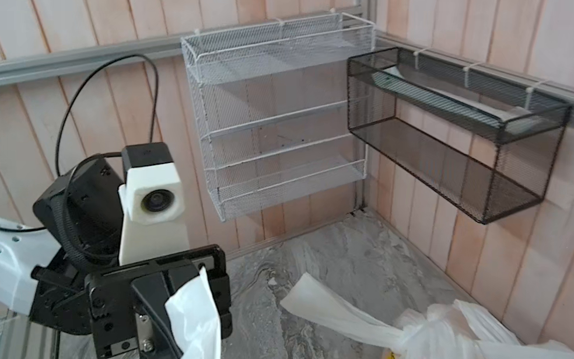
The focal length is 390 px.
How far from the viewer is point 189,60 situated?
2.205ft

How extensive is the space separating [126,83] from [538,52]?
65.5 cm

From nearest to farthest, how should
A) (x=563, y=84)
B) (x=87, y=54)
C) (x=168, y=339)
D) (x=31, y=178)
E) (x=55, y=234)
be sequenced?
(x=168, y=339)
(x=55, y=234)
(x=563, y=84)
(x=87, y=54)
(x=31, y=178)

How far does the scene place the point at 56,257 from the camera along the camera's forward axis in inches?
13.97

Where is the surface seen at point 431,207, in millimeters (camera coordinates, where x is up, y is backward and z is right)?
(-54, -796, 297)

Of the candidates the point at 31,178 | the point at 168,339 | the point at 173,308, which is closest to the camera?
the point at 173,308

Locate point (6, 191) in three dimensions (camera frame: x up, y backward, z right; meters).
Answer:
(-0.020, -0.703, -0.498)

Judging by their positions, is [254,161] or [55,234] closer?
[55,234]

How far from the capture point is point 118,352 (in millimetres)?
274

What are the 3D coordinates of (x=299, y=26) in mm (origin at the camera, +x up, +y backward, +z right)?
(256, -710, 23)

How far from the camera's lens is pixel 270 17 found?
0.768 metres

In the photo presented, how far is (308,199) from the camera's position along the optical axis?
938mm

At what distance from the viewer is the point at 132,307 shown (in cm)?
26.6

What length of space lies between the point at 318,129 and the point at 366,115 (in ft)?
0.340

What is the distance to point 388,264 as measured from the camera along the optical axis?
2.682ft

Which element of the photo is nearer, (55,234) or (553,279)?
(55,234)

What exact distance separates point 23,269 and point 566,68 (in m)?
0.640

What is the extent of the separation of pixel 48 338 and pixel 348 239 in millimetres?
626

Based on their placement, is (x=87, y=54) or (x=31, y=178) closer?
(x=87, y=54)

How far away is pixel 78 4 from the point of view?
2.103 feet

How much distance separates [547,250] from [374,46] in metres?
0.422

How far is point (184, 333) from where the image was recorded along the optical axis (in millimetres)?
195

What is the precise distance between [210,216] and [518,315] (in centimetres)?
62.5
